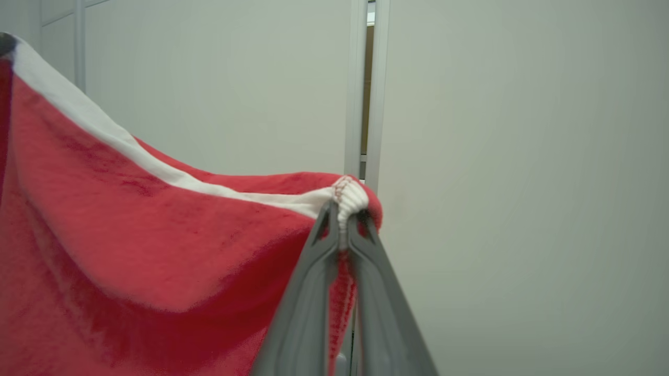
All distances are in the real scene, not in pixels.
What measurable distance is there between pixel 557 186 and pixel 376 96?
40.3 centimetres

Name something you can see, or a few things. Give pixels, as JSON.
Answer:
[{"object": "garment", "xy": [147, 235]}]

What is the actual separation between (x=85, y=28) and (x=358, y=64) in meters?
0.900

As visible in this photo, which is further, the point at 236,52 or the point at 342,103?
the point at 236,52

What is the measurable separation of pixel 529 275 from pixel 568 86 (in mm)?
378

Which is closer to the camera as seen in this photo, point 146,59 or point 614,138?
point 614,138

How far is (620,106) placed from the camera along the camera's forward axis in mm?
446

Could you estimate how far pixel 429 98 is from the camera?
21.22 inches

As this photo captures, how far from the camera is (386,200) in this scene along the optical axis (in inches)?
23.24

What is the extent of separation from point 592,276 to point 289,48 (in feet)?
2.602

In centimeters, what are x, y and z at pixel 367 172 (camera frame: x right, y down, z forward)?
(7.7, -3.5, 59.5)

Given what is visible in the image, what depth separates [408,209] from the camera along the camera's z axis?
0.579m

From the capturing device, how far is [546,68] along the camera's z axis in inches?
18.66

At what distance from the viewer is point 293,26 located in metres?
0.576

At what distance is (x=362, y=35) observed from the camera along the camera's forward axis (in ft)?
1.768

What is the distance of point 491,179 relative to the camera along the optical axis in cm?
52.4

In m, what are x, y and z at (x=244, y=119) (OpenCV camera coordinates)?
(-0.227, -0.172, 0.646)

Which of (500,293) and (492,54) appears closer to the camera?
(492,54)
